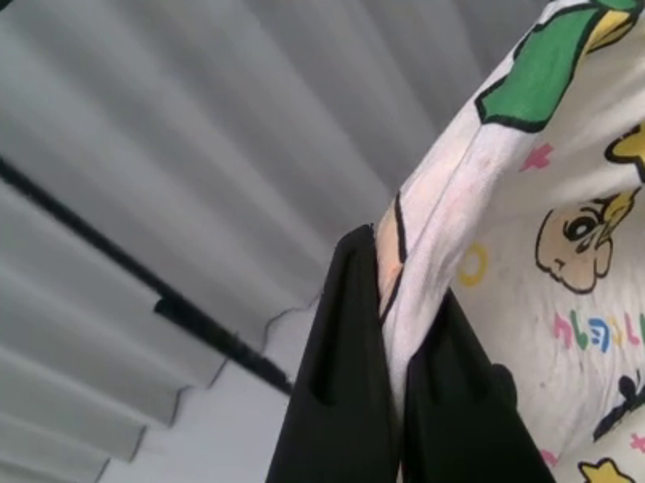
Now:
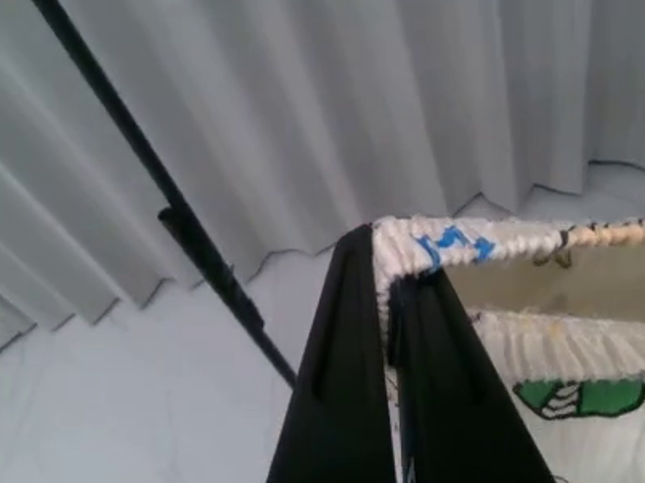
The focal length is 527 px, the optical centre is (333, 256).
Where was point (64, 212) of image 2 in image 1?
[64, 363]
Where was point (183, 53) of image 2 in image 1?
[119, 174]
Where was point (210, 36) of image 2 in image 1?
[137, 149]
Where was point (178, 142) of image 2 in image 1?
[145, 254]
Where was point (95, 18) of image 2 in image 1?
[30, 175]
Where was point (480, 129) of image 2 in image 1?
[405, 133]
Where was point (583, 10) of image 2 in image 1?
[444, 0]
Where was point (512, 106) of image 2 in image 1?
[423, 102]
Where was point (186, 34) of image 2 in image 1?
[116, 156]
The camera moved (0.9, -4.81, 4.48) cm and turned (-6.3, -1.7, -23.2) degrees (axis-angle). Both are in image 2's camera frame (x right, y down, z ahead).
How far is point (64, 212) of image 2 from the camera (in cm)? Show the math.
Match in image 1: (64, 363)
Lens distortion: small
With the camera's turn undone = (64, 363) rotated by (6.3, 1.7, 23.2) degrees = (76, 196)
Disparity in y = 196 - 212 = -16 px
Pixels from centre = 196 - 256 = -60 px
Depth = (focal length * move down - pixels from centre * move ahead) / disparity = (527 * (-4.81) - (-60) * 4.48) / (-16) = (-2534.87 - (-268.8)) / (-16) = -2266.07 / (-16) = 141.6 cm
